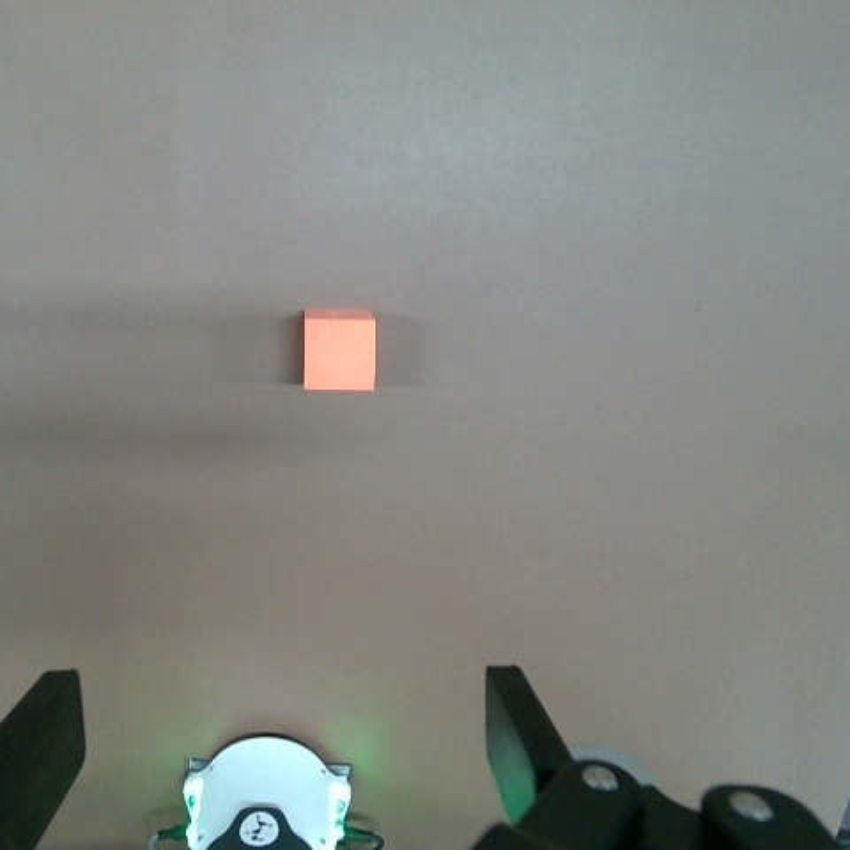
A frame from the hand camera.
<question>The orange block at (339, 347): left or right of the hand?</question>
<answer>right</answer>
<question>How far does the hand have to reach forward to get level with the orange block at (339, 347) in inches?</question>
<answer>17</answer>
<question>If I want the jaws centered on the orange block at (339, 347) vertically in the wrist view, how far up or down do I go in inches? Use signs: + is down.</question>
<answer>-3</answer>
